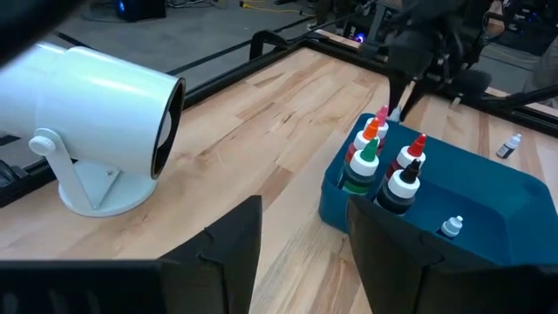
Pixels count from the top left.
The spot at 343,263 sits 12.2 inches from the camera.
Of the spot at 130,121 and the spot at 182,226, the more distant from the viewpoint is the spot at 182,226.
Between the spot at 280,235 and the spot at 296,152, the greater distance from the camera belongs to the spot at 296,152.
